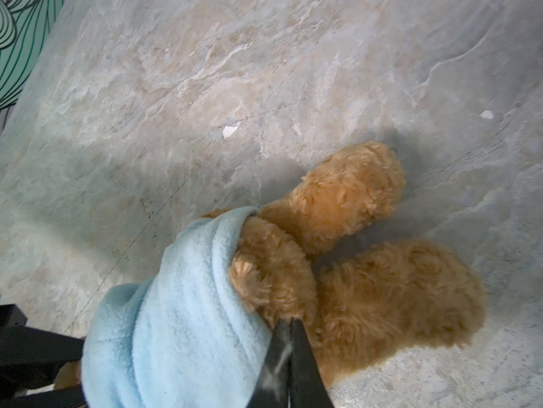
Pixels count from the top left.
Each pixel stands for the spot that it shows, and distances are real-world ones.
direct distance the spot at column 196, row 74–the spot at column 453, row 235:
340 mm
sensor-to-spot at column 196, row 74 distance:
317 mm
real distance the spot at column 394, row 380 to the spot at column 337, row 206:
130 mm
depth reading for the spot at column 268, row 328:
100 mm
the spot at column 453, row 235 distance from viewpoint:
167 mm
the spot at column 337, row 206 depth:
148 mm
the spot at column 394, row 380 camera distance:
165 mm
